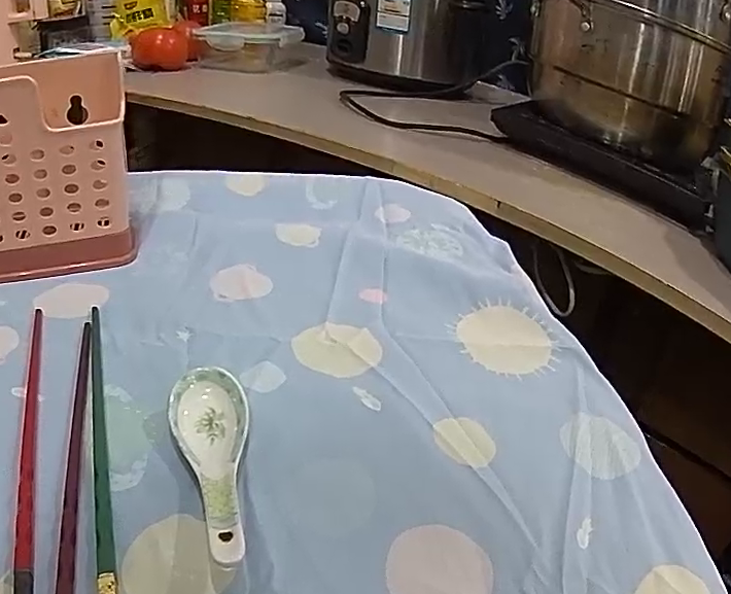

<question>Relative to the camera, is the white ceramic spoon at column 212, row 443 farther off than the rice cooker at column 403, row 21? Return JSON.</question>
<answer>{"value": false}</answer>
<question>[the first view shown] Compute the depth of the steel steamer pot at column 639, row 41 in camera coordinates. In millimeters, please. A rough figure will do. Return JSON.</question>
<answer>{"value_mm": 630}</answer>
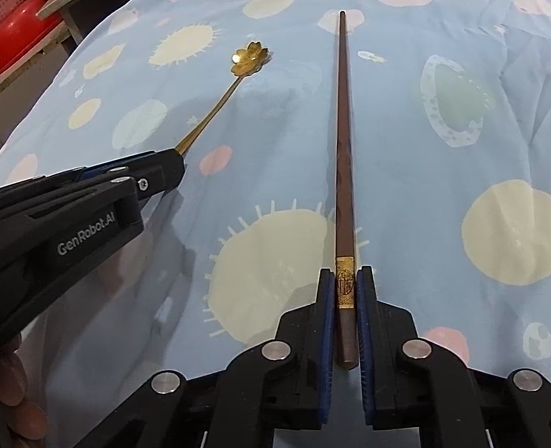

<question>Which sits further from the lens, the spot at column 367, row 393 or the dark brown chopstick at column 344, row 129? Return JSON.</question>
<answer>{"value": "dark brown chopstick at column 344, row 129"}</answer>
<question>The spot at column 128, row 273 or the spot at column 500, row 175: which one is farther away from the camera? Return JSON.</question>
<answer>{"value": "spot at column 128, row 273"}</answer>
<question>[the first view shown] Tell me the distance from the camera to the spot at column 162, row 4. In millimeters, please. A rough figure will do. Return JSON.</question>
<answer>{"value_mm": 1022}</answer>
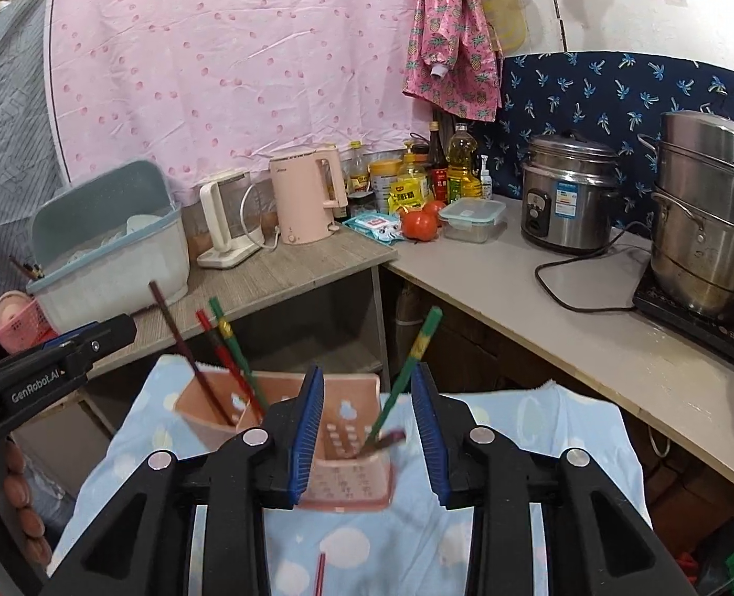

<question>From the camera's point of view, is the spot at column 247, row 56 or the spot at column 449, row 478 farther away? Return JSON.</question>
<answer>{"value": "spot at column 247, row 56"}</answer>
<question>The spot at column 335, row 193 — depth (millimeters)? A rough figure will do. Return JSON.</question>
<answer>{"value_mm": 766}</answer>
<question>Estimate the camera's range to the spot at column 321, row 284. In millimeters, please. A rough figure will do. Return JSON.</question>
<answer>{"value_mm": 642}</answer>
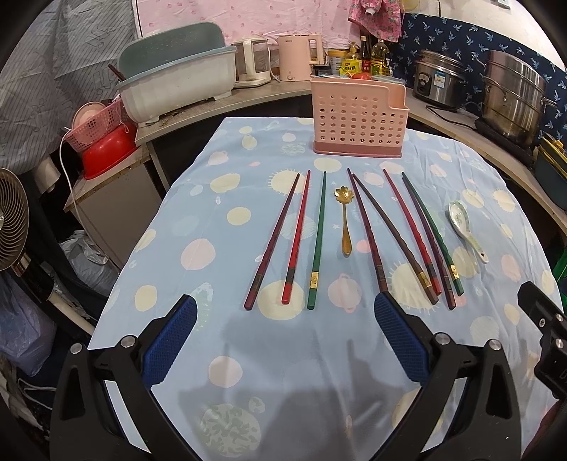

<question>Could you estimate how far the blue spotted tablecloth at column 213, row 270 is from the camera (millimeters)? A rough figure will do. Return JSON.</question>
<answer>{"value_mm": 235}</answer>
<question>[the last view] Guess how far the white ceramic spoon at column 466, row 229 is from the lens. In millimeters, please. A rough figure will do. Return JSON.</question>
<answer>{"value_mm": 237}</answer>
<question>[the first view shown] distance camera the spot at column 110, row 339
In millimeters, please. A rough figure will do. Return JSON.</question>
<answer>{"value_mm": 348}</answer>
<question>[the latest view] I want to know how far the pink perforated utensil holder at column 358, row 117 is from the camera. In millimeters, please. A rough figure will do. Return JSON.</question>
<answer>{"value_mm": 339}</answer>
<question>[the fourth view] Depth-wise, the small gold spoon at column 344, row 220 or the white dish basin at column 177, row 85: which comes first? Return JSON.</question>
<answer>{"value": "small gold spoon"}</answer>
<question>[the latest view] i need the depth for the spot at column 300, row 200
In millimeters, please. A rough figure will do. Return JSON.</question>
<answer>{"value_mm": 311}</answer>
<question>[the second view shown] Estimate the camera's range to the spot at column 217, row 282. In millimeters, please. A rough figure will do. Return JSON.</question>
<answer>{"value_mm": 144}</answer>
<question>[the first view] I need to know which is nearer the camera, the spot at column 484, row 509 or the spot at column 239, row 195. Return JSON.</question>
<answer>{"value": "spot at column 484, row 509"}</answer>
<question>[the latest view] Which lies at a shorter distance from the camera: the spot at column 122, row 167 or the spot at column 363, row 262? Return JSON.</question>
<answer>{"value": "spot at column 363, row 262"}</answer>
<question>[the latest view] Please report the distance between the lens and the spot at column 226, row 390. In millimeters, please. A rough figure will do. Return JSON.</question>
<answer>{"value_mm": 142}</answer>
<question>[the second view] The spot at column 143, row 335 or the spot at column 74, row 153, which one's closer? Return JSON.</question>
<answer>{"value": "spot at column 143, row 335"}</answer>
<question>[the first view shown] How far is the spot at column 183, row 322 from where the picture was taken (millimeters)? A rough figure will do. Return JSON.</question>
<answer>{"value_mm": 368}</answer>
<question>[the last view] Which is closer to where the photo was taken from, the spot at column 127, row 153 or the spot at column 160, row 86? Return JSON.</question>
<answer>{"value": "spot at column 160, row 86"}</answer>
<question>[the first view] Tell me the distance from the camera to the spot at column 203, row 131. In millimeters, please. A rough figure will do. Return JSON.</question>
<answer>{"value_mm": 890}</answer>
